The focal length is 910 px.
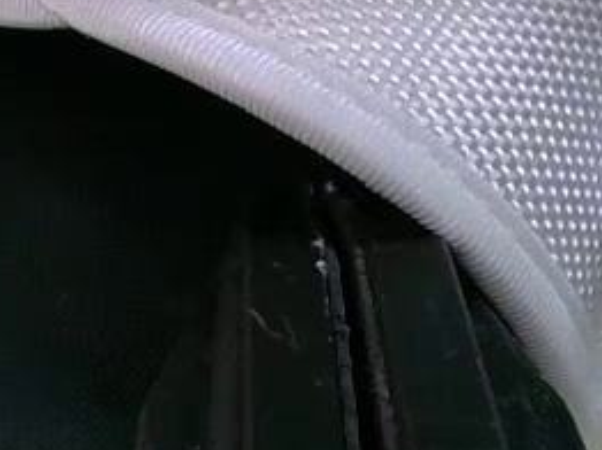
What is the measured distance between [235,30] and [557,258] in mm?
36

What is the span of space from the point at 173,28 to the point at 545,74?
0.035 meters

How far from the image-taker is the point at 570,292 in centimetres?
8.8

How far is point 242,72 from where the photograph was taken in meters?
0.080

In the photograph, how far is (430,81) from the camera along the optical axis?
81 mm

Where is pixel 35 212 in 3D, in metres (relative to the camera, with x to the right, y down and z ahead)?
(-0.031, -0.002, 0.103)

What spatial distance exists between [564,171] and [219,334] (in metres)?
0.039

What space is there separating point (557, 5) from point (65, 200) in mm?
58

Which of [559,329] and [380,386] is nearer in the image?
[380,386]

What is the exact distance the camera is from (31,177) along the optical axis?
105mm

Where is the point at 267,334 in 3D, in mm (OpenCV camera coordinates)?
(-2, 8, 65)

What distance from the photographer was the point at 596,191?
3.52 inches

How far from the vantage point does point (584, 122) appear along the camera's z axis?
0.289 ft

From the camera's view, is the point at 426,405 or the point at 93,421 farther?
the point at 93,421

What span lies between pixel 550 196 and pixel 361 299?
26 mm

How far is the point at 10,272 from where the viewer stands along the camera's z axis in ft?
0.326

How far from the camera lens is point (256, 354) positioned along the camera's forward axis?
6.3 cm

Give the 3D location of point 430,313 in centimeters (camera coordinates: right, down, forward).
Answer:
(0.9, 0.6, 6.7)

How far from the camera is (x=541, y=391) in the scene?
0.220 feet
